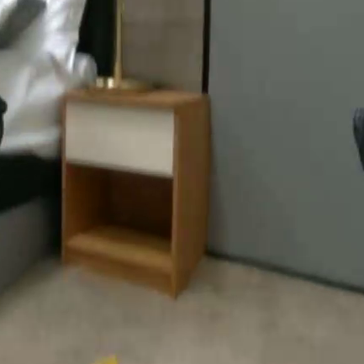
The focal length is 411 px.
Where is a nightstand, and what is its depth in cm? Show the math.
Pixel: (137, 188)
Endpoints: (61, 186), (208, 191)
Size in the image = √((208 − 61)² + (191 − 186)²) = 147 px
Real size ≈ 46.8 cm
Depth = focal length × real size ÷ size in the image = 411 × 46.8 ÷ 147 = 130.8 cm
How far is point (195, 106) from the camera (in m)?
1.206
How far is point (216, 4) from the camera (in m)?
1.320
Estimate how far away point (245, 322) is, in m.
1.034
